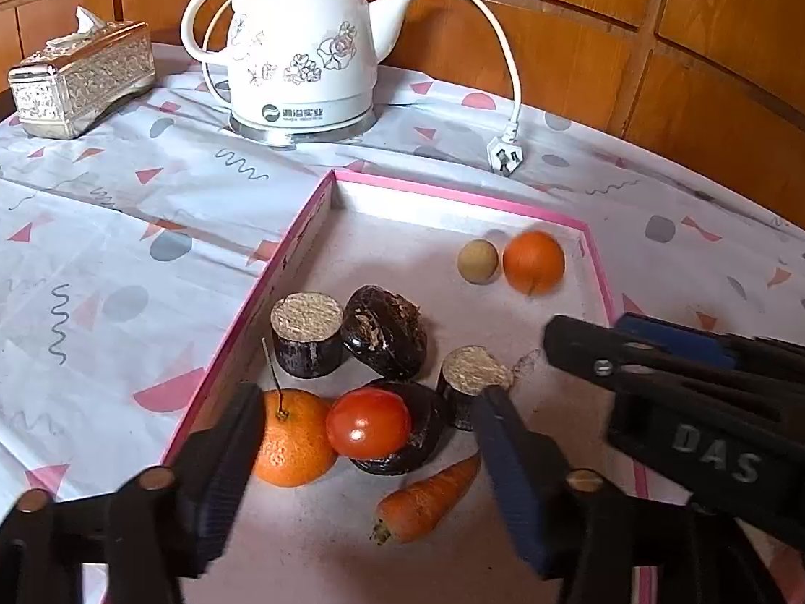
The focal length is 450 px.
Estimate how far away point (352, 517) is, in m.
0.163
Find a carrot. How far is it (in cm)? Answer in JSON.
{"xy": [410, 511], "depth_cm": 14.9}
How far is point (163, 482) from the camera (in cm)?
7.5
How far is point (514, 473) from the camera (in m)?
0.081
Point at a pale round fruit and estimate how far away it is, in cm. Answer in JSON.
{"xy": [478, 260], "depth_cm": 26.0}
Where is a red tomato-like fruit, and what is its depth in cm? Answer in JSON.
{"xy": [366, 424], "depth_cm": 14.8}
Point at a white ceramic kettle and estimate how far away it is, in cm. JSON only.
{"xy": [301, 54], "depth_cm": 35.0}
